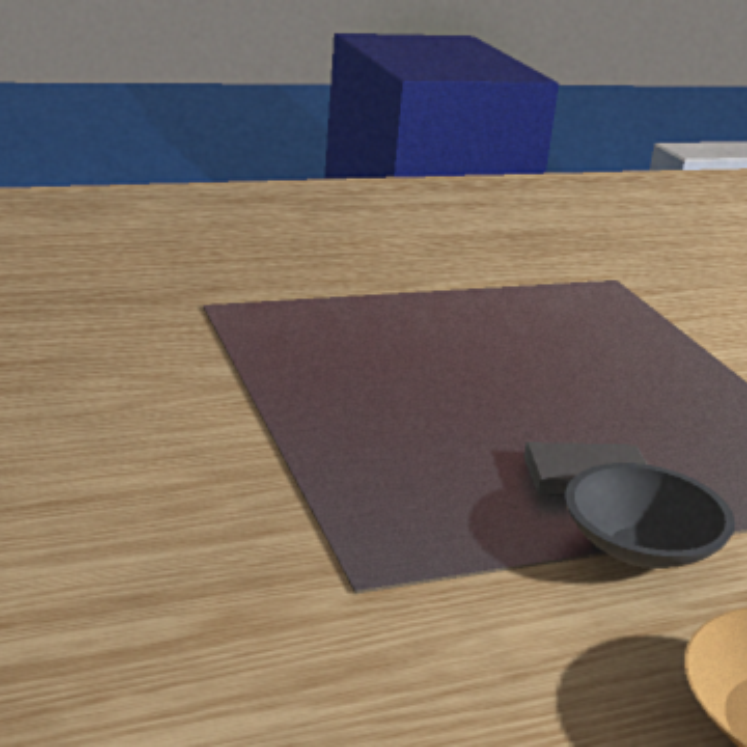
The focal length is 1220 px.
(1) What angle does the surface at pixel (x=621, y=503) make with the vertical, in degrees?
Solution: 50
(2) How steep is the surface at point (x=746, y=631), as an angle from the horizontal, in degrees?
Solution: 48
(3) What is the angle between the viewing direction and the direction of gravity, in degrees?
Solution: 63
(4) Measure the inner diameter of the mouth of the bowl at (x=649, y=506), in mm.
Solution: 79
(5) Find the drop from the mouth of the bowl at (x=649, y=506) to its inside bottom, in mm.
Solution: 24
